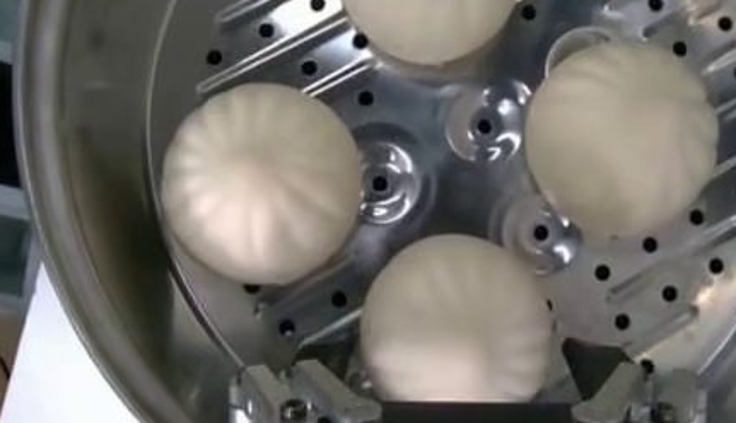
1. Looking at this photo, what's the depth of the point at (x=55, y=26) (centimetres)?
In camera coordinates, the point at (x=55, y=26) has a depth of 18.5 centimetres.
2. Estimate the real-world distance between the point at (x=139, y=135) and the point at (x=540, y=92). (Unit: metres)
The point at (x=139, y=135) and the point at (x=540, y=92) are 0.162 metres apart.
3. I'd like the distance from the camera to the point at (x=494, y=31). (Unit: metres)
Relative to the camera, the point at (x=494, y=31) sits at a depth of 0.221 metres.
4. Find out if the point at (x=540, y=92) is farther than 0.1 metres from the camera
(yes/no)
yes
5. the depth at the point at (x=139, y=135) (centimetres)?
Seen from the camera, the point at (x=139, y=135) lies at a depth of 23.6 centimetres.
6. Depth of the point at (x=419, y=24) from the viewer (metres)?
From the lens, the point at (x=419, y=24) is about 0.215 metres away.
